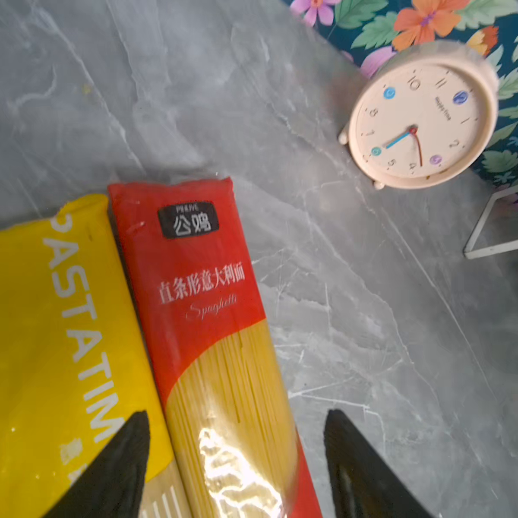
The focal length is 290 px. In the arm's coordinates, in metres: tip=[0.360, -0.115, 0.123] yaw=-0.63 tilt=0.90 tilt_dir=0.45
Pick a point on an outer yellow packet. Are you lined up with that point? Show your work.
Outer yellow packet: pixel (45, 365)
Where the gripper would land if it went straight down: (158, 398)
Error right in the image ≈ -0.057 m
Error up in the image ≈ 0.018 m
Image right, in the arm's axes = (cos(yaw), sin(yaw)) = (cos(-0.63), sin(-0.63)) = (0.808, -0.589)
Image up, in the arm's axes = (-sin(yaw), cos(yaw)) = (0.589, 0.808)
Move = error right × image right + error up × image up = -0.057 × (0.808, -0.589) + 0.018 × (0.589, 0.808) = (-0.035, 0.048) m
Goal = tip + move = (0.360, -0.115) + (-0.035, 0.048) = (0.325, -0.067) m
Distance to move = √((-0.035)² + 0.048²) = 0.059 m
Lined up (within 0.02 m)? 0.059 ≥ 0.02, so no
